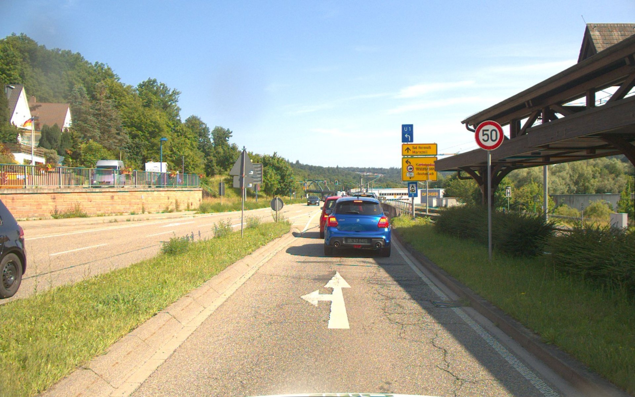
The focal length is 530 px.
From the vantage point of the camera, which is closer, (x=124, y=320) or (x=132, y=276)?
(x=124, y=320)

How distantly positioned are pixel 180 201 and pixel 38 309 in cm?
3473

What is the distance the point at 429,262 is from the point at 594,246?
3.96 meters

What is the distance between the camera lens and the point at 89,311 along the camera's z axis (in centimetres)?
590

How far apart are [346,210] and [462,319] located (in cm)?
712

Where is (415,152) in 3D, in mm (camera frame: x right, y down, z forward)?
(4758, -2095, 27285)

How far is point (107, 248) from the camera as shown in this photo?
1418cm

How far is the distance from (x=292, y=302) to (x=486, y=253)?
5634mm

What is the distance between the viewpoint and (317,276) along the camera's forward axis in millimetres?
10032

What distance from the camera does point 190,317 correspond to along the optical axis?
20.9ft

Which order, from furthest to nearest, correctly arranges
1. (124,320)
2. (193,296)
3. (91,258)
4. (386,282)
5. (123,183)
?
(123,183) > (91,258) > (386,282) > (193,296) > (124,320)

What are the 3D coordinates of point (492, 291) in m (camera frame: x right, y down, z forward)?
(2.42, 1.30, 7.57)

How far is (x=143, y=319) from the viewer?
554 cm

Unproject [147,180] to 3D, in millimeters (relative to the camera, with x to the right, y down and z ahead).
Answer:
(-11384, -925, 34607)

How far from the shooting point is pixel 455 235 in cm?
1632

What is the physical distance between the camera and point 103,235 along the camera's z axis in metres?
18.3

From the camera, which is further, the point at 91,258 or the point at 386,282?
the point at 91,258

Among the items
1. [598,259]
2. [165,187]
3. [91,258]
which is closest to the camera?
[598,259]

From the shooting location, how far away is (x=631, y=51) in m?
10.9

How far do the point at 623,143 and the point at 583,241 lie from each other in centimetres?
317

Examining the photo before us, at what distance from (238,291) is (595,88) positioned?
1045 cm

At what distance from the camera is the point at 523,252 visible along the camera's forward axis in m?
11.7

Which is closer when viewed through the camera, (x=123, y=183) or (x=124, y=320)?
(x=124, y=320)
